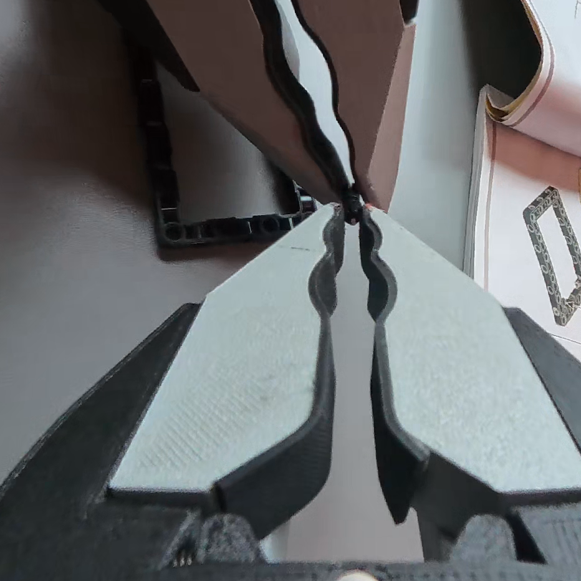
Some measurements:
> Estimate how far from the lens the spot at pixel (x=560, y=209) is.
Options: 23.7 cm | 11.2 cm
23.7 cm
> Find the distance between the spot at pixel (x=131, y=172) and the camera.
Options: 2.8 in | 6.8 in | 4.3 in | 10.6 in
6.8 in
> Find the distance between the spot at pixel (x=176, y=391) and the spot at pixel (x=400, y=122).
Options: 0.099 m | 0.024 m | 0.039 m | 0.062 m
0.099 m
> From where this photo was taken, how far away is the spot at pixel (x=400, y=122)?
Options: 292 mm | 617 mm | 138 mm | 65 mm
138 mm
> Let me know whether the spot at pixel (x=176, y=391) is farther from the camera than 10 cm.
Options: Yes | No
No
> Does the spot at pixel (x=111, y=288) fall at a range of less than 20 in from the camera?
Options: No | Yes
Yes
